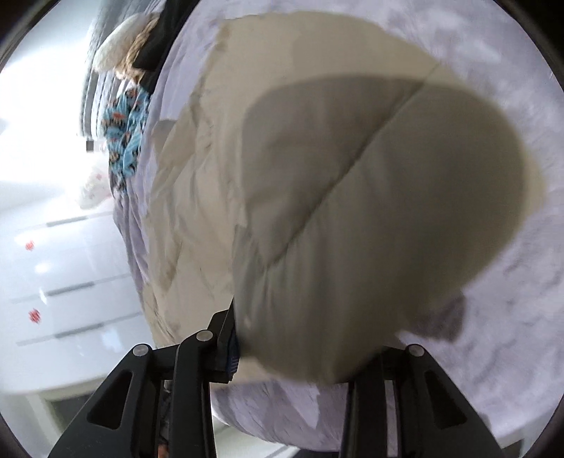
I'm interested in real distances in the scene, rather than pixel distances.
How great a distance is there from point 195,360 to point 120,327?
1977 mm

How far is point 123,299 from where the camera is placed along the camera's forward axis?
1.53 m

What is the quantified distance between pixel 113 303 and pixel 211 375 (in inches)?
80.16

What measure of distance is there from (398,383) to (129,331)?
1998 mm

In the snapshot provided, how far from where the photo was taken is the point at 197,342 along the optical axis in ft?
0.24

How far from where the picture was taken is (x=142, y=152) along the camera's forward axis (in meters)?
0.45

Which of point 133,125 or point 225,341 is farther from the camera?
point 133,125

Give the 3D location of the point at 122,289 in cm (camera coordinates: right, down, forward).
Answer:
(-139.9, 43.8, 157.5)

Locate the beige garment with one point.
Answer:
(352, 197)

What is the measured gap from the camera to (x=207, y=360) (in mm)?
71

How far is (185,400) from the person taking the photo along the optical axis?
4.7 cm

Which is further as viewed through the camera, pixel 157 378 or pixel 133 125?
pixel 133 125

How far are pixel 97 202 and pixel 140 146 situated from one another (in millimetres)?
1754

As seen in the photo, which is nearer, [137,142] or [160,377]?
[160,377]

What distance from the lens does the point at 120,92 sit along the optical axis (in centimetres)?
82.0

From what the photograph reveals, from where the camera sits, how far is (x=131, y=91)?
20.57 inches

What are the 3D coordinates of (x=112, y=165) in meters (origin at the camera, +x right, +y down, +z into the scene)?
(-0.570, -0.259, 0.562)

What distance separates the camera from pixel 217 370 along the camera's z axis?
0.07 metres
